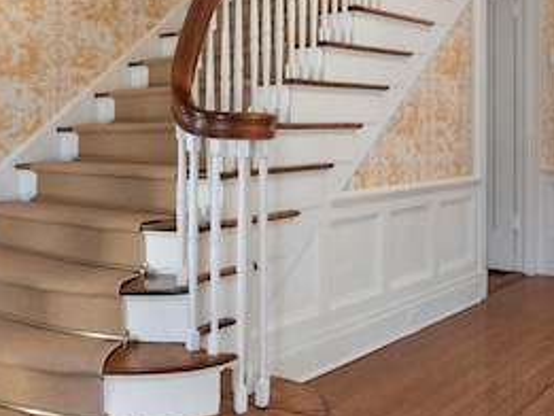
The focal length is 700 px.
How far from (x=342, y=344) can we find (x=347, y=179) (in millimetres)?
809

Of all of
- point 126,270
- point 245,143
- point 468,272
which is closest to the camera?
point 245,143

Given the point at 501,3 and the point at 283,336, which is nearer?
the point at 283,336

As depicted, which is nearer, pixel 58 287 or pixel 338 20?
pixel 58 287

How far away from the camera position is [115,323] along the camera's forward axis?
265 centimetres

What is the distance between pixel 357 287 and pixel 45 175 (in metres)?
1.71

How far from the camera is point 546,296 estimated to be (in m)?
4.86

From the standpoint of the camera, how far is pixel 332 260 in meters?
3.48

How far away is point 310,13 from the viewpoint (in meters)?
3.45

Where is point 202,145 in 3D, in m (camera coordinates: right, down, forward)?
(-0.32, -0.28, 2.98)

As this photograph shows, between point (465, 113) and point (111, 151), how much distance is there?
2.28 meters

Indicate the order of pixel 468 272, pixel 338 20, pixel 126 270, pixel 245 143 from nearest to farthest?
pixel 245 143 → pixel 126 270 → pixel 338 20 → pixel 468 272

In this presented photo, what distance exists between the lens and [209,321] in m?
2.69

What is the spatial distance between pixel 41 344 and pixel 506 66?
417cm

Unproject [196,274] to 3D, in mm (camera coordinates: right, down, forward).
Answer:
(-283, 225, 2524)

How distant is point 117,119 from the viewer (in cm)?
405

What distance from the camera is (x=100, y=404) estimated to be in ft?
7.91

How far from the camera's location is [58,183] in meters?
3.57

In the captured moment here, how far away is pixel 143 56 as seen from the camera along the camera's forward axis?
13.9ft

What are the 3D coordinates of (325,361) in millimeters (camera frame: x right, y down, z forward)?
(234, 713, 3450)

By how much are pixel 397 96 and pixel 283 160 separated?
997 millimetres

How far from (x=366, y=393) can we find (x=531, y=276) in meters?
2.77

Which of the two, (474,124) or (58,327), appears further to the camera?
(474,124)
